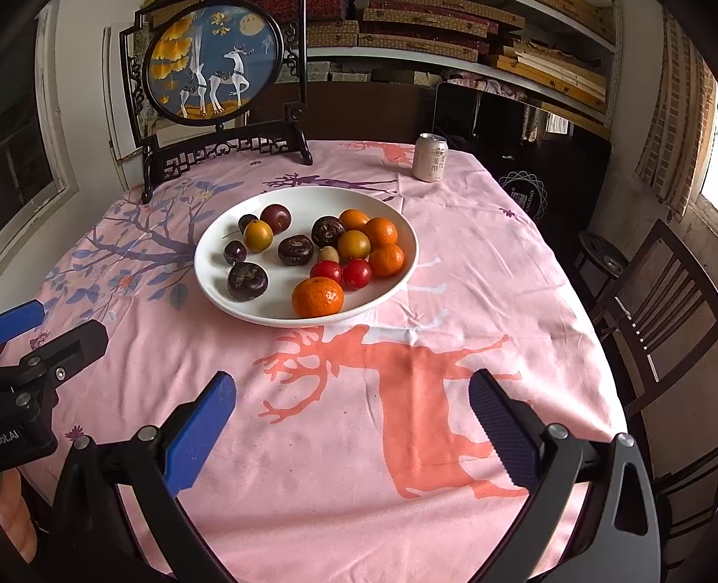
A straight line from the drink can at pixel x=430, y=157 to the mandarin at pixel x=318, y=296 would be 40 cm long.
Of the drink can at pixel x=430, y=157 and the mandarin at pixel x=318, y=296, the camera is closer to the mandarin.
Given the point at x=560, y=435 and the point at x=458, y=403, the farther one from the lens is the point at x=458, y=403.
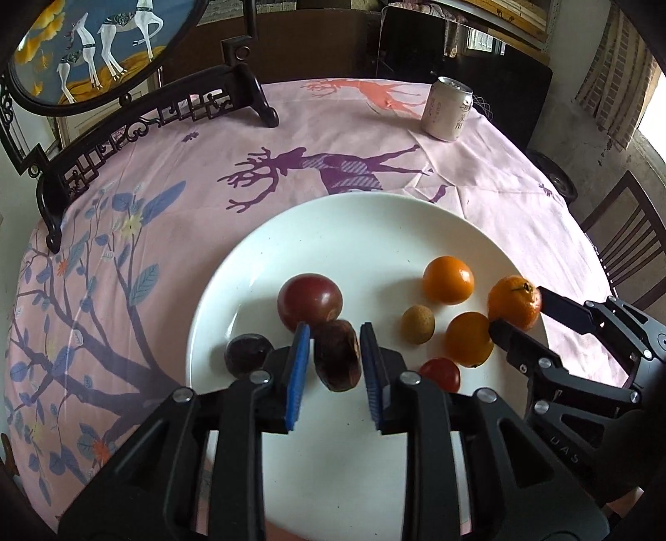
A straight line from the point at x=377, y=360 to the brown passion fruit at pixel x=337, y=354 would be 4 cm long.
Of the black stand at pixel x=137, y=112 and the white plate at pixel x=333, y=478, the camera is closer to the white plate.
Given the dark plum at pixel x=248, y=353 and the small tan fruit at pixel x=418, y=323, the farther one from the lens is the small tan fruit.
